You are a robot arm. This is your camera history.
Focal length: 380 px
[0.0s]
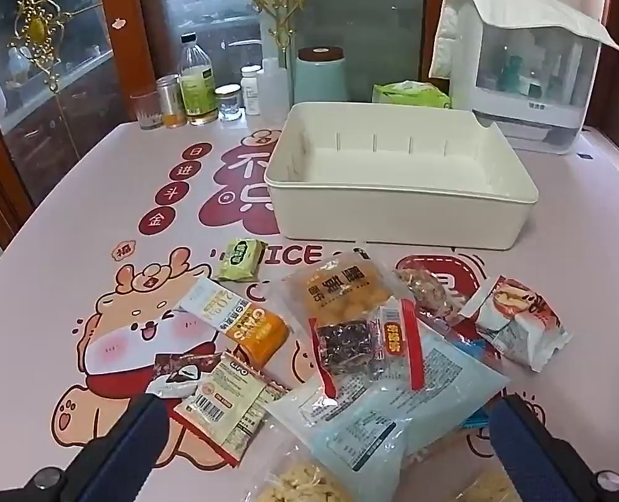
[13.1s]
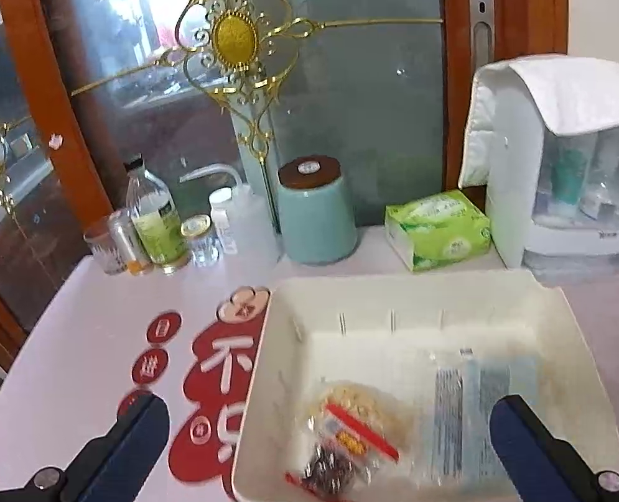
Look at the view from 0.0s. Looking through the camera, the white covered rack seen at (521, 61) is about 52 cm away.
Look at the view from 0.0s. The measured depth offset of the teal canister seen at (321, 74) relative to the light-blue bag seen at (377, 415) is 41 cm.
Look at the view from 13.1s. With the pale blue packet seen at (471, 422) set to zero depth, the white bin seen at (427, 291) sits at 11 cm.
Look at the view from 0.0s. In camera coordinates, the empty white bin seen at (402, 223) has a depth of 42 cm.
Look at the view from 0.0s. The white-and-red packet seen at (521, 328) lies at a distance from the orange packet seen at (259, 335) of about 24 cm.
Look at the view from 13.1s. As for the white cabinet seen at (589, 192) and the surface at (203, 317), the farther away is the surface at (203, 317).
